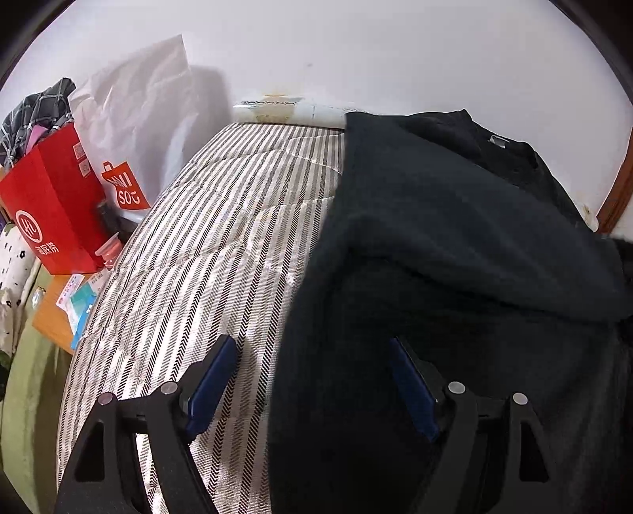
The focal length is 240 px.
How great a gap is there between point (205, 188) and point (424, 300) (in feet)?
0.638

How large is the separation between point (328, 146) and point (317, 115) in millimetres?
68

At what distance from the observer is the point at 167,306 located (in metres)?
0.124

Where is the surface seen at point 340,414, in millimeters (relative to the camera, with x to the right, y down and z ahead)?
(13, 63, 94)

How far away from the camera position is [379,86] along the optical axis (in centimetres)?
27.0

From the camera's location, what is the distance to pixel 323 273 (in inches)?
4.94

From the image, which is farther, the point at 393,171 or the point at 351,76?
the point at 351,76

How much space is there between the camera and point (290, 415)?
9.2 cm

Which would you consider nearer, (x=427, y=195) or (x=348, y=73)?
(x=427, y=195)

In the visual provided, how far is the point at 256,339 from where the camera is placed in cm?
11.9

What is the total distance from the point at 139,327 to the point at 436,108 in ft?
1.468

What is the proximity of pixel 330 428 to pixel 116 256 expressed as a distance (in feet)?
1.394

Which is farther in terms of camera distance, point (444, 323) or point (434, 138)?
point (434, 138)

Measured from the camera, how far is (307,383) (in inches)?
3.95

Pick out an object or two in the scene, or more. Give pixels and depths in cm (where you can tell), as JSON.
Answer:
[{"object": "small orange bench", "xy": [55, 316]}, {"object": "white shopping bag", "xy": [134, 118], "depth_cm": 20.7}, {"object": "red paper bag", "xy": [52, 205]}, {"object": "striped quilt", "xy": [221, 237], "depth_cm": 15.9}, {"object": "black sweatshirt", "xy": [455, 237], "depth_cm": 14.0}, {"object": "white wall", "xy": [356, 51]}]

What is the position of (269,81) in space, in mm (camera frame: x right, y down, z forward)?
(-63, -291, 280)

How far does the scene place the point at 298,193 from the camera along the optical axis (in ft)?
0.644

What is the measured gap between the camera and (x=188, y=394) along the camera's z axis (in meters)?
0.069
